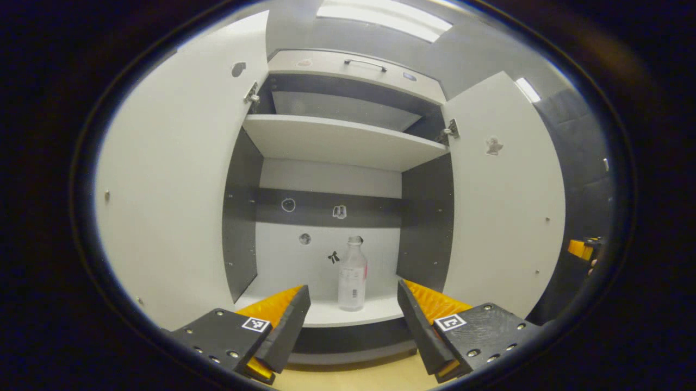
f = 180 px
<question>Between the point at (350, 67) and the point at (271, 185), which is nearer the lens?</question>
<answer>The point at (350, 67)</answer>
<question>Going by depth from the camera, is the point at (278, 189) the nearer one relative to the point at (261, 121)?</question>
<answer>Nope</answer>
<question>depth of the point at (217, 181)</question>
<answer>220 mm</answer>
